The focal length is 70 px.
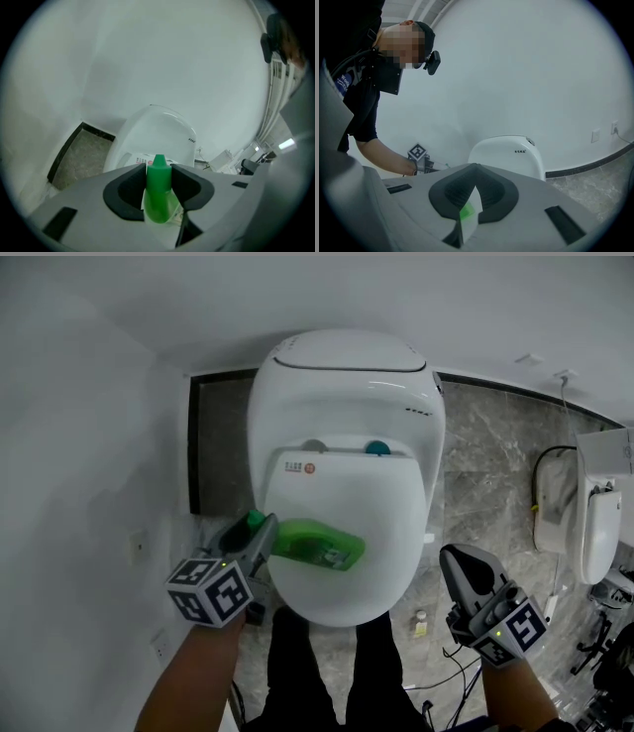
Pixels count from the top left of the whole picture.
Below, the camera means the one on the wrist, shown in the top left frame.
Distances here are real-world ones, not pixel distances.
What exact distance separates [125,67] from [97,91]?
33.4 centimetres

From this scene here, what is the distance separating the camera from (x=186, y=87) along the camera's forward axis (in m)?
0.67

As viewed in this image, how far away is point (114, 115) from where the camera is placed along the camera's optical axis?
697 mm

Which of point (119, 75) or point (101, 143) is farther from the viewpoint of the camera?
point (101, 143)

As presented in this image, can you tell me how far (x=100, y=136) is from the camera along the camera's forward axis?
2.607ft

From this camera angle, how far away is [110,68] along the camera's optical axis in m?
0.45

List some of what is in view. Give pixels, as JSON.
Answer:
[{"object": "cap", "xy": [158, 173]}]

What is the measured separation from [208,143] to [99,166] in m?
1.71

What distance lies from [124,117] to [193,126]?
859mm

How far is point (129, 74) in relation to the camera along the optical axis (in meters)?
0.52

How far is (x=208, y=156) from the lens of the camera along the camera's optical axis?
1.58 meters

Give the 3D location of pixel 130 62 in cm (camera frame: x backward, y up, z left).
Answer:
(-46.5, 50.7, 21.6)

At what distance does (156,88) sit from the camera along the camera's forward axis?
647 millimetres

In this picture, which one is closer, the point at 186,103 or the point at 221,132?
the point at 186,103

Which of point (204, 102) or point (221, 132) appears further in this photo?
point (221, 132)

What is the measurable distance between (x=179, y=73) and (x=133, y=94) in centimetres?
47.3

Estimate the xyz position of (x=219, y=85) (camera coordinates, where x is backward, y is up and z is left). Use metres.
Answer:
(-0.667, 0.482, -0.738)

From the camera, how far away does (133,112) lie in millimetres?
717
